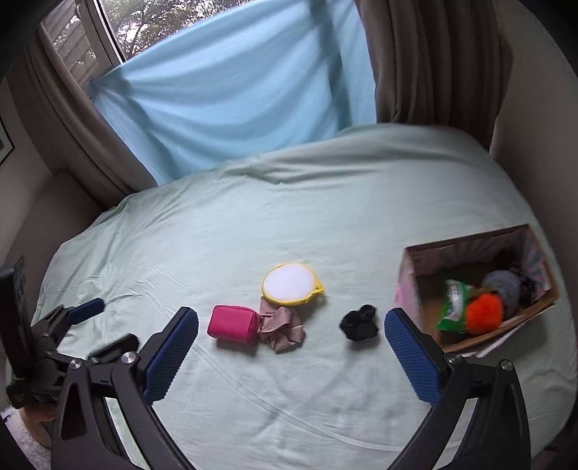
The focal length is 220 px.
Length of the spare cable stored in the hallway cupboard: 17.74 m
> please estimate depth for the green printed packet near <453, 302>
28.5 centimetres
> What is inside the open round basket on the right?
The container on the right is a rectangular box, not a round basket, and it holds a green packet, an orange item and a dark greyish item.
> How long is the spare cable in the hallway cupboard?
The spare cable is 17.74 m long.
> In terms of distance to the camera, which is greater: pixel <219, 175> or pixel <350, 357>?
Pixel <219, 175>
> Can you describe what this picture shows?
Seen from above, a pale cloth-covered surface holds a red item, a brownish item, a white and yellow round item, a small black item and an open box, with curtains behind and black gripper parts in front.
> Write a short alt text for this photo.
A gripper's black jaws frame a pale cloth-covered surface with a few small objects and an open box on it.
